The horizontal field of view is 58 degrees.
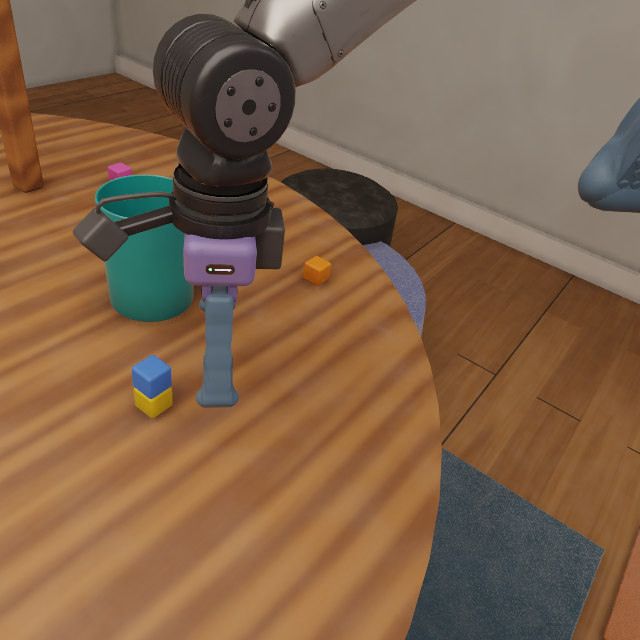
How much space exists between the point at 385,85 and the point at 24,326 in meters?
2.157

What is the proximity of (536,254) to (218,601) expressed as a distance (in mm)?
2173

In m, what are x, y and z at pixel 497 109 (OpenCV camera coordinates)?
(0.667, -0.791, 2.164)

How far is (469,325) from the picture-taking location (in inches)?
74.71

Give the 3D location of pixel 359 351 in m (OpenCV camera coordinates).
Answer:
(0.041, 0.032, 0.594)

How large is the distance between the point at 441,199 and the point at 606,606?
5.460 ft

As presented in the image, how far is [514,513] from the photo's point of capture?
133.2 cm

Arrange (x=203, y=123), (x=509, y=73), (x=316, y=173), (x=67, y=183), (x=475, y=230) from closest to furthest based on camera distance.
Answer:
(x=203, y=123) → (x=67, y=183) → (x=316, y=173) → (x=509, y=73) → (x=475, y=230)

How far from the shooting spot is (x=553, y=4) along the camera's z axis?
190.5 cm

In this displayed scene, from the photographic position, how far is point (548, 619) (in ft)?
3.768

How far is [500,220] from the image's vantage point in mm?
2322

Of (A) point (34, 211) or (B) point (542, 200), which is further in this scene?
(B) point (542, 200)

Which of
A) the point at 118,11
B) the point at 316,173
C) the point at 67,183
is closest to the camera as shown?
the point at 67,183

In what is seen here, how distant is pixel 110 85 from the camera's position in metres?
3.172

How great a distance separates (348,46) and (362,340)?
0.319 meters

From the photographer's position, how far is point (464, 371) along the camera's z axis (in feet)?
5.634

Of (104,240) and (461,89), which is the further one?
(461,89)

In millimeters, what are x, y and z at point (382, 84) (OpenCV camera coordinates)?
(261, -982, 2402)

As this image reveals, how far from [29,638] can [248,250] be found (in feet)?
0.897

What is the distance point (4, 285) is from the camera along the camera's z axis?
1.973 feet

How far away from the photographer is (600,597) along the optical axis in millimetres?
1216

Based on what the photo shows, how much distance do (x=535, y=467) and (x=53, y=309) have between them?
4.154 feet

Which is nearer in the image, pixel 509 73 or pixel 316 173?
pixel 316 173
